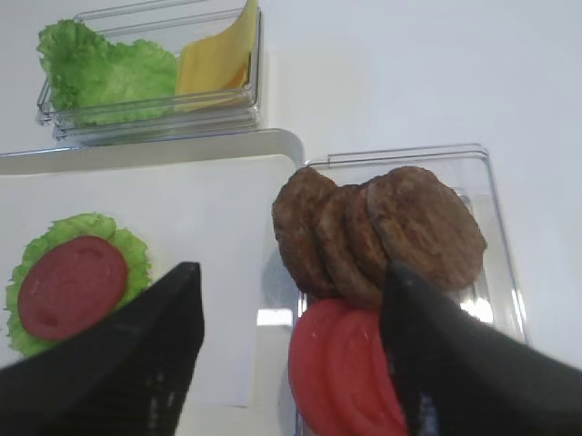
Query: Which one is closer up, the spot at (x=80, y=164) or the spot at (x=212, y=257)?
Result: The spot at (x=212, y=257)
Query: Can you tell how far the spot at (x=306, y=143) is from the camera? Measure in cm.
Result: 40.7 cm
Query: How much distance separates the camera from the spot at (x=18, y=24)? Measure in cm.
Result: 58.8 cm
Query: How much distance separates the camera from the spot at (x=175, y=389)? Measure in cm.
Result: 10.2 cm
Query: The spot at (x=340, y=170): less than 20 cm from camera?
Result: No
